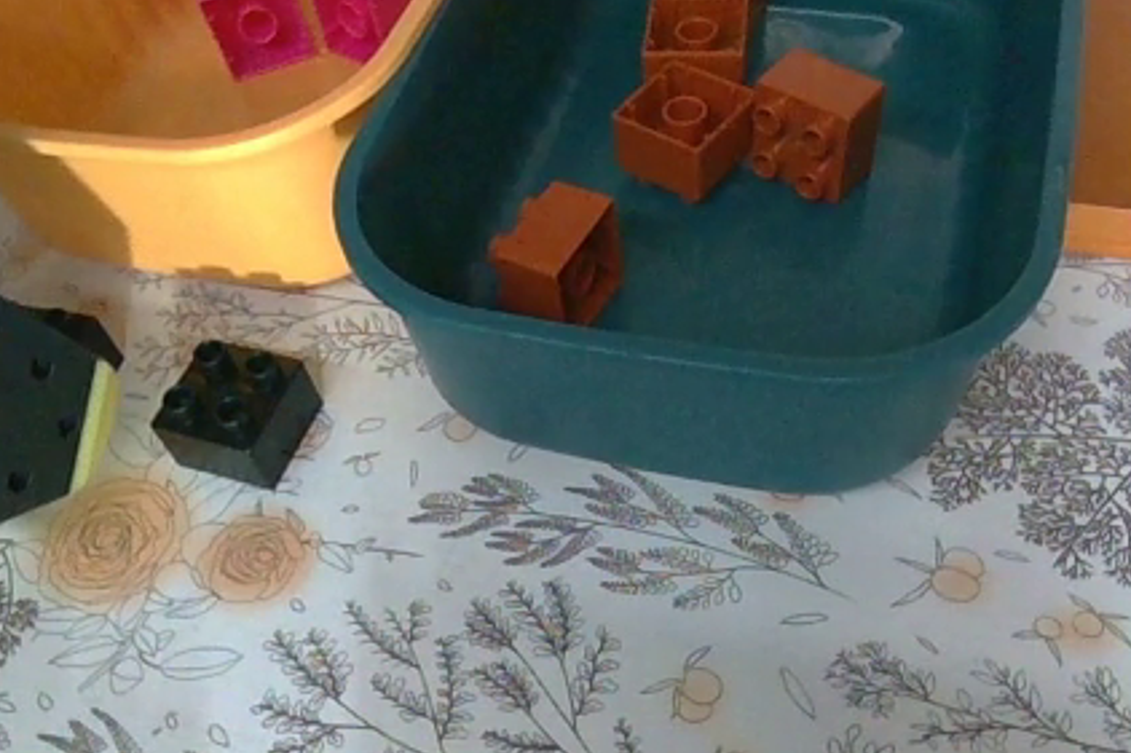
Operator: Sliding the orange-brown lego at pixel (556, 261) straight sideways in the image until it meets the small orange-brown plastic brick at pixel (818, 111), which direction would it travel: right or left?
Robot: right
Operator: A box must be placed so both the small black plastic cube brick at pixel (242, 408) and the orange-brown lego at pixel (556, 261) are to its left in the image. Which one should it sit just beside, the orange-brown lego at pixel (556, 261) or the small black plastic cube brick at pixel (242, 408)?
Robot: the orange-brown lego
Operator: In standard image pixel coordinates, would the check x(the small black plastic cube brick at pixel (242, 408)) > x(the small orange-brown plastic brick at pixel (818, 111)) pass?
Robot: no
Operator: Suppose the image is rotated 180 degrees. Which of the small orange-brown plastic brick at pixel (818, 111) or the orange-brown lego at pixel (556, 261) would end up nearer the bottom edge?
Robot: the small orange-brown plastic brick
